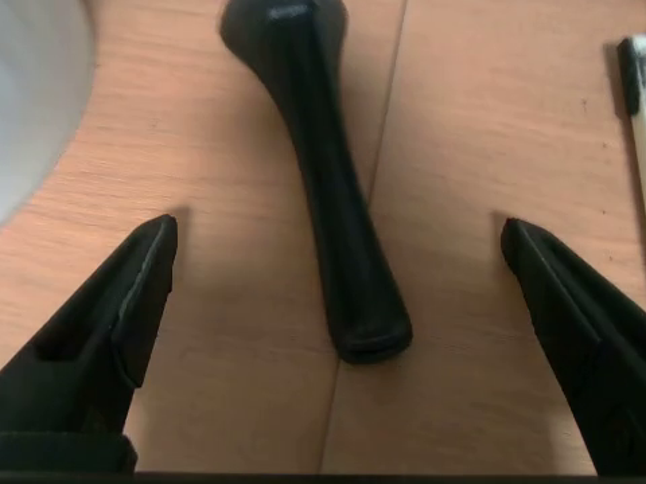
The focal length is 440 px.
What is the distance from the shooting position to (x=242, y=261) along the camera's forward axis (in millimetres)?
136

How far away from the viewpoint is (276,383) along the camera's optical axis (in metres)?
0.123

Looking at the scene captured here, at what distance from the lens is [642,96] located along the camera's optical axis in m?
0.146

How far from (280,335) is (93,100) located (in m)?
0.107

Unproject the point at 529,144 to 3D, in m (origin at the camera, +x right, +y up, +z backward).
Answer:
(0.070, 0.033, -0.150)

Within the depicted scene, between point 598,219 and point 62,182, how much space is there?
0.174 meters

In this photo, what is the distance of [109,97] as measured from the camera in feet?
0.503

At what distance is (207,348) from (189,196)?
50 mm

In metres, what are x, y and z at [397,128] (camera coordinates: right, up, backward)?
(0.026, 0.039, -0.153)

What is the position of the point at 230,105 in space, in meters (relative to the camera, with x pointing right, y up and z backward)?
(-0.032, 0.048, -0.153)

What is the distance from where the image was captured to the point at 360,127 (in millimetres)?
153

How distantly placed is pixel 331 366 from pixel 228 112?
92 millimetres

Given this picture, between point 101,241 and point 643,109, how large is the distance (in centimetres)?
17.9

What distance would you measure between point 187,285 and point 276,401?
0.142 feet

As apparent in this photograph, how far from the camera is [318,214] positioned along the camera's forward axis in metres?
0.133

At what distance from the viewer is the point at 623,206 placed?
0.467 ft

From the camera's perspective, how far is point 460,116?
0.154 m

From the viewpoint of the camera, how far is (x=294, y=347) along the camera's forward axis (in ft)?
0.416
